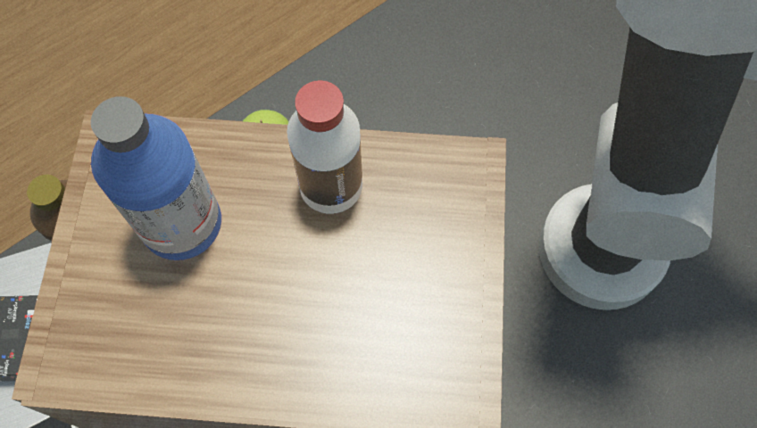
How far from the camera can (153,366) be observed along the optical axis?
0.55 meters

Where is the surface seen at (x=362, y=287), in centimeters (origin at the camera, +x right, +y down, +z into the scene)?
(-1.1, 5.4, 57.4)

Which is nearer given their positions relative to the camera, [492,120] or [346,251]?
[346,251]

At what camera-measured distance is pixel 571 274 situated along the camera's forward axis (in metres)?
0.77

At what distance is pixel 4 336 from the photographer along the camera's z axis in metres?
0.76

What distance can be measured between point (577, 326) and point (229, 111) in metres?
0.44

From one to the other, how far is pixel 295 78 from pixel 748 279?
20.98 inches

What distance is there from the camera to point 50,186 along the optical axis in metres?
0.70

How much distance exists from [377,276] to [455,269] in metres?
0.06

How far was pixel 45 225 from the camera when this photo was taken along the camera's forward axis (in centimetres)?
71.7

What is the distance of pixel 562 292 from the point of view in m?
0.79

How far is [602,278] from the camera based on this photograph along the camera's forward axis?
0.77 meters

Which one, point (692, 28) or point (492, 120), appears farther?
point (492, 120)

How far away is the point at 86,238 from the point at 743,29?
46.0 centimetres

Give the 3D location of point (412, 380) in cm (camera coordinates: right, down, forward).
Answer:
(2.4, 11.6, 54.8)

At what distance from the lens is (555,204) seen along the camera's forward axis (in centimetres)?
80.5

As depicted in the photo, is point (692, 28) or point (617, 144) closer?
point (692, 28)

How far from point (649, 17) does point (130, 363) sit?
40.3cm

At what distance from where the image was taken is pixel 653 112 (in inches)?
20.08

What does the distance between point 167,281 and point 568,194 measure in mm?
424

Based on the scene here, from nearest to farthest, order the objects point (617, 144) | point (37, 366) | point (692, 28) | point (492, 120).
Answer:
point (692, 28)
point (37, 366)
point (617, 144)
point (492, 120)

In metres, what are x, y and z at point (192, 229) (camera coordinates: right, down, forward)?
(-0.129, 0.011, 0.547)

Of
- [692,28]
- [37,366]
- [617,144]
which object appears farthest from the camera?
[617,144]
